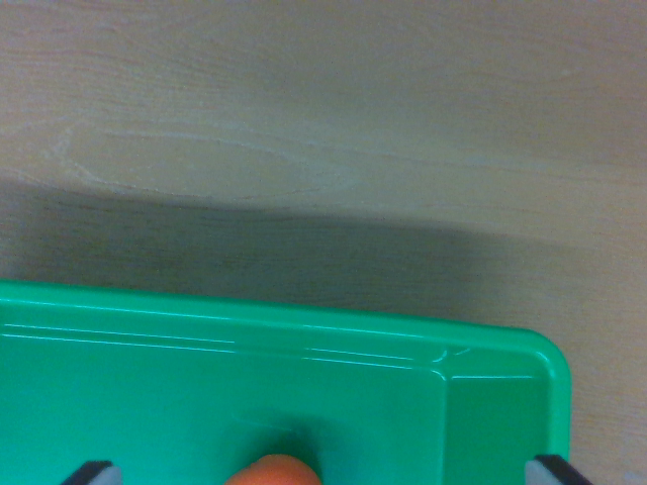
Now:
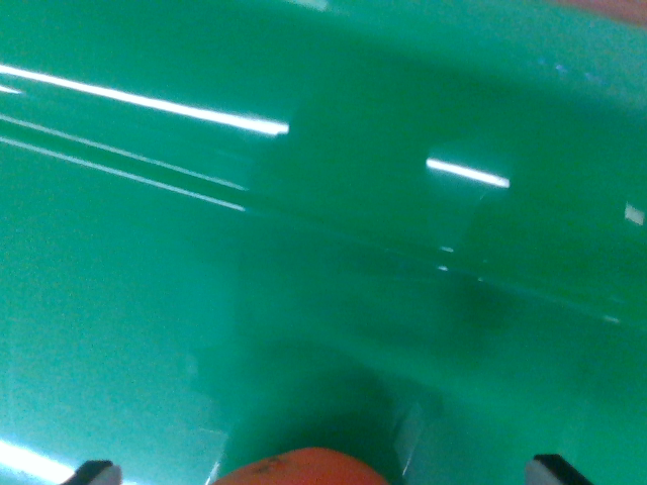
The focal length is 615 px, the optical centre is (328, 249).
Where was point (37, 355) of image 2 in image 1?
[131, 442]
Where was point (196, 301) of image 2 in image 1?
[203, 399]
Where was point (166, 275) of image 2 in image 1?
[186, 390]
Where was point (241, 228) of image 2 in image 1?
[218, 360]
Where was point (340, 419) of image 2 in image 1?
[282, 441]
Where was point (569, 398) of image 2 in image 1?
[384, 406]
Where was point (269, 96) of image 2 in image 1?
[220, 295]
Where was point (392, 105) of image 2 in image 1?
[278, 288]
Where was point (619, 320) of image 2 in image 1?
[398, 365]
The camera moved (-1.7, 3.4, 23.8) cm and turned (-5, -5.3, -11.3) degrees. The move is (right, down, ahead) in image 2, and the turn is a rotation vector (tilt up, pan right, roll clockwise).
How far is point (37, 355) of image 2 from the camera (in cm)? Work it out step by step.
Same point in image 1: (131, 442)
Lens distortion: small
With the camera's turn undone = (131, 442) rotated by (5, 5.3, 11.3) degrees = (168, 346)
Disparity in x = 168 - 37 = 131 px
Pixels from centre = 168 - 328 = -160 px
Depth = (focal length * move right - pixels from centre * move ahead) / disparity = (615 * (-1.7) - (-160) * 23.8) / 131 = (-1045.5 - (-3808)) / 131 = 2762.5 / 131 = 21.1 cm
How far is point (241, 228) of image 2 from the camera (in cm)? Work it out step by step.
Same point in image 1: (218, 360)
Lens distortion: small
With the camera's turn undone = (218, 360) rotated by (5, 5.3, 11.3) degrees = (263, 287)
Disparity in y = 287 - 228 = 59 px
Pixels from centre = 287 - 249 = 38 px
Depth = (focal length * move down - pixels from centre * move ahead) / disparity = (615 * 3.4 - 38 * 23.8) / 59 = (2091 - 904.4) / 59 = 1186.6 / 59 = 20.1 cm
